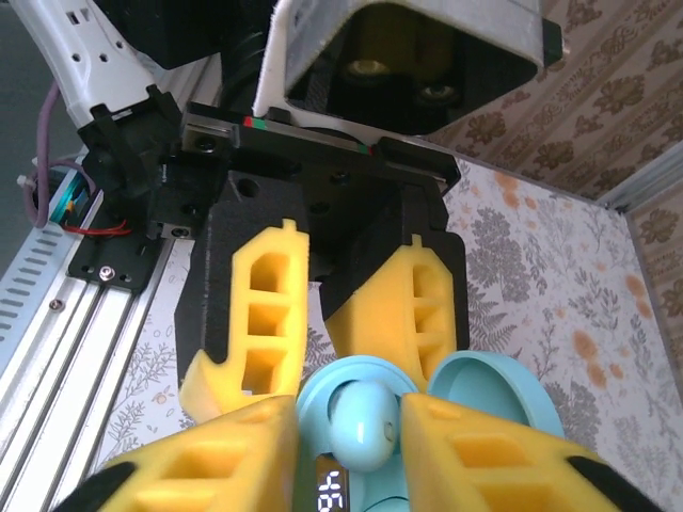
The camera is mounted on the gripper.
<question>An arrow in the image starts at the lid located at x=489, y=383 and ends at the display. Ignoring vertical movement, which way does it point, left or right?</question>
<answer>left</answer>
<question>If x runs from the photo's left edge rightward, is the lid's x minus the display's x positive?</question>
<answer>yes</answer>
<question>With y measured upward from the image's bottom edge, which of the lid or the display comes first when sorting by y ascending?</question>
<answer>the display</answer>
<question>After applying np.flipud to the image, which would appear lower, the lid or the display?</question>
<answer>the lid</answer>
